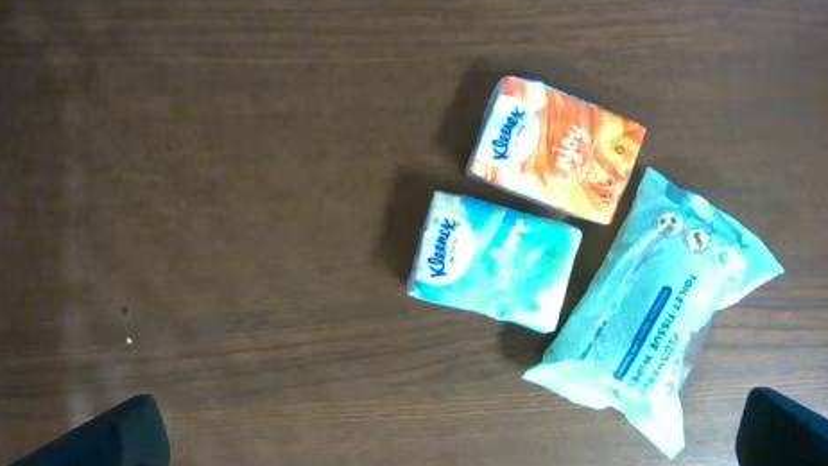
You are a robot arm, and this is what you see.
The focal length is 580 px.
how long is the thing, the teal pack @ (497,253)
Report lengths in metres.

Roughly 0.071 metres.

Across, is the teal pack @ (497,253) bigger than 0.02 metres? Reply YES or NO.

YES.

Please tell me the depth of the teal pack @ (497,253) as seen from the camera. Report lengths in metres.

Roughly 0.273 metres.

